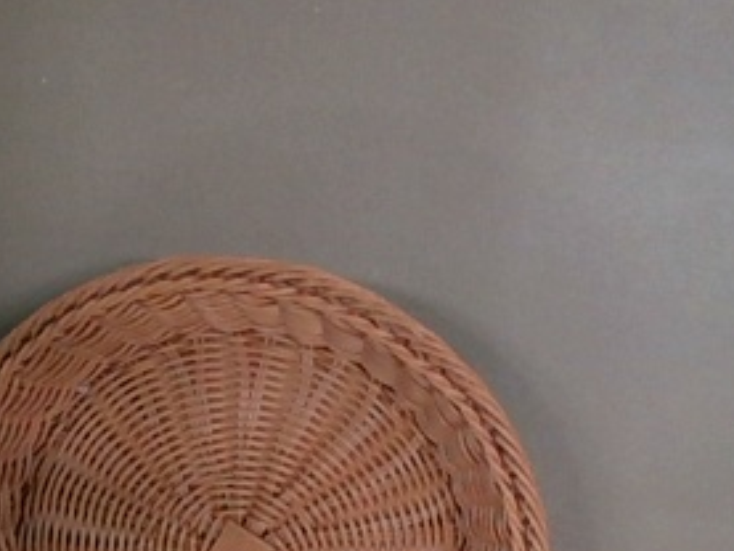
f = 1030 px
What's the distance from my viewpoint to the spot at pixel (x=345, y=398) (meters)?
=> 0.488
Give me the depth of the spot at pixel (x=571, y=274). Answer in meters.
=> 0.499
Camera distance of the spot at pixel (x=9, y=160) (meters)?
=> 0.506
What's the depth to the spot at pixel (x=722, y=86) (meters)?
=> 0.491
